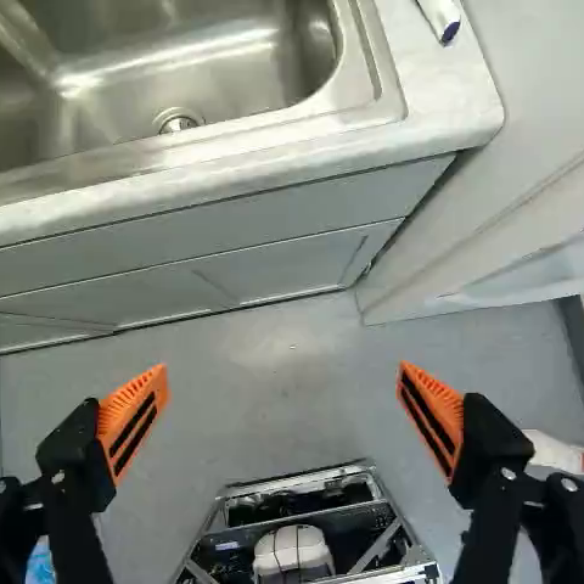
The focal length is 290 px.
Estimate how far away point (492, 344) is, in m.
1.086
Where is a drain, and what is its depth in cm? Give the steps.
Location: (173, 121)
Opposite edges: (155, 125), (196, 114)
Size in the image = sqrt((196 - 155)^2 + (125 - 114)^2) = 42 px
Actual size ≈ 8.1 cm
Depth = focal length * actual size / size in the image = 290 * 8.1 / 42 = 55.9 cm
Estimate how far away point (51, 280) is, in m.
0.489
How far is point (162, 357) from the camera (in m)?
1.133
